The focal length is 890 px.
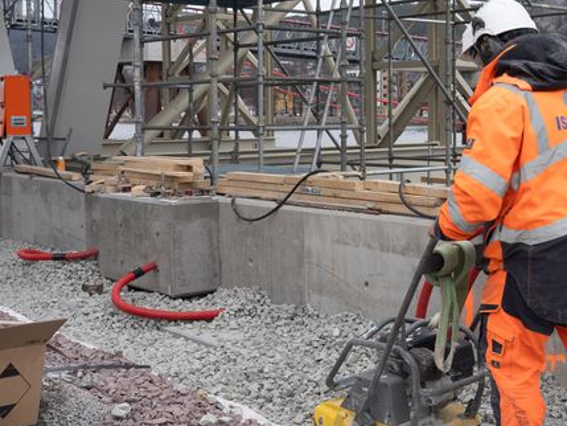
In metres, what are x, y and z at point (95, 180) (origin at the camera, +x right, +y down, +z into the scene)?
(-1.99, -0.36, 9.99)

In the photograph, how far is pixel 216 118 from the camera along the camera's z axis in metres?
8.67

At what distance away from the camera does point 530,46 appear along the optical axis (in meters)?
3.91

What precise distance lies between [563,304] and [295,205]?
440 cm

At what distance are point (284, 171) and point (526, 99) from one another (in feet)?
22.4

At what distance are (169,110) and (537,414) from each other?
1455 cm

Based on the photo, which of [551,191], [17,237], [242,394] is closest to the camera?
[551,191]

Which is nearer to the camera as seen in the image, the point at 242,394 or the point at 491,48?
the point at 491,48

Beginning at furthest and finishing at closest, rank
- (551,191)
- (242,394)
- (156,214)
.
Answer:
1. (156,214)
2. (242,394)
3. (551,191)

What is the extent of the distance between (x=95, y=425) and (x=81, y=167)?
26.2ft

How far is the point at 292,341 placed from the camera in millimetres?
6964

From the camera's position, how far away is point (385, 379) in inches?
177

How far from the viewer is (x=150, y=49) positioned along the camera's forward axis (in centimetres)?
2311

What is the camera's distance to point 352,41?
73.8ft

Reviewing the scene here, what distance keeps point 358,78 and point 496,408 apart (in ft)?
18.8

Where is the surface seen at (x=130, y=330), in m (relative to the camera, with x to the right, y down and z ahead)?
(-1.26, 0.98, 7.81)

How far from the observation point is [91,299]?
8910mm

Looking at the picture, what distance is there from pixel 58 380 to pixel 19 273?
503cm

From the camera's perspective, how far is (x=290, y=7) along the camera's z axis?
16993 millimetres

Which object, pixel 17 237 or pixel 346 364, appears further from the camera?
pixel 17 237

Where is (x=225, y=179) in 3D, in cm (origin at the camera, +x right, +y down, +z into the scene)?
(-56, -34, 900)

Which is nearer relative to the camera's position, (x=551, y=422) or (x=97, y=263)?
(x=551, y=422)

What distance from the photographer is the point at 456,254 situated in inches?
158
